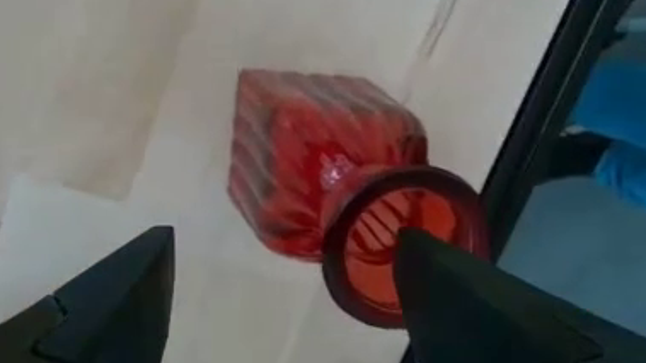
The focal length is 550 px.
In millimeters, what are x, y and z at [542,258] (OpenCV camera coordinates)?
(472, 165, 1292)

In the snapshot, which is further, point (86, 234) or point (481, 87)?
point (481, 87)

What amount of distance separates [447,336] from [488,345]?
0.01 meters

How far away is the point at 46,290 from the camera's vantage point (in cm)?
21.7

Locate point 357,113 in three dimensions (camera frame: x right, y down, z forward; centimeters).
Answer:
(0.9, -2.0, 16.0)

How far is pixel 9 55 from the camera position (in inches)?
7.37

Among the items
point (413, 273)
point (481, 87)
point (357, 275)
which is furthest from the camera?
point (481, 87)

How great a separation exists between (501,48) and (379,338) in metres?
0.14

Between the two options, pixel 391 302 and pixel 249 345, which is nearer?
pixel 391 302

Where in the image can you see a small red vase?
[328, 179]

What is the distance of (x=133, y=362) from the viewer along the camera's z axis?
0.08 m

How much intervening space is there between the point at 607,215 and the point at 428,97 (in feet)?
3.99

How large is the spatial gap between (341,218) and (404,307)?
0.02 metres

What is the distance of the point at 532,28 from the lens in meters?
0.24

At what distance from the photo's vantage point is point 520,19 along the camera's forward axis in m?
0.24

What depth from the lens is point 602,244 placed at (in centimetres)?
132.5

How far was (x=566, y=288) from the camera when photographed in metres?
1.34

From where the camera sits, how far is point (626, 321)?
1421mm
